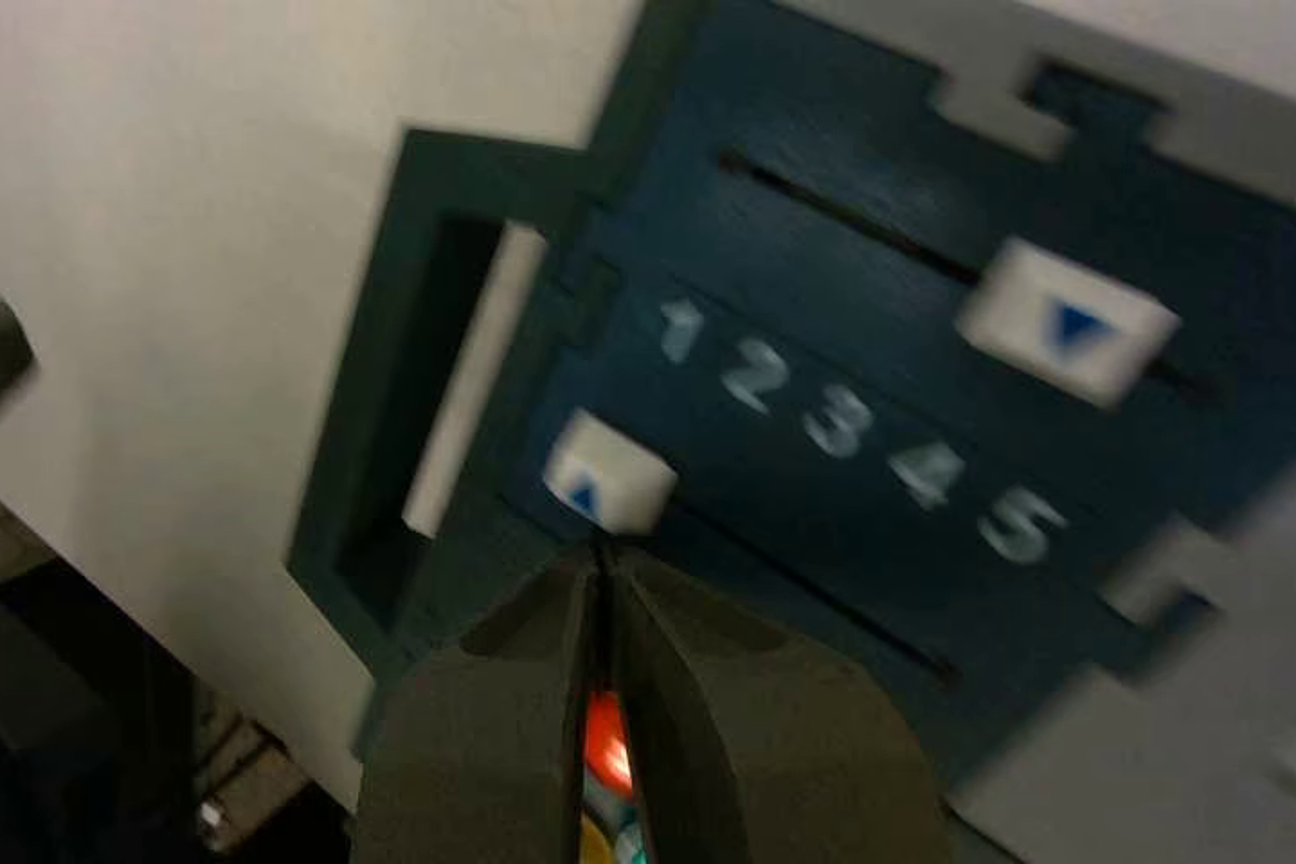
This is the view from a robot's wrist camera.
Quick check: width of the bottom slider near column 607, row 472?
A grasp on the bottom slider near column 607, row 472 requires a jaw opening of about 1.6cm.
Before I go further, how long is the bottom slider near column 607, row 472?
In real life, the bottom slider near column 607, row 472 is about 2.2cm long.
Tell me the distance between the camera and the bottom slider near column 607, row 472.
The bottom slider near column 607, row 472 has a depth from the camera of 13.3cm.
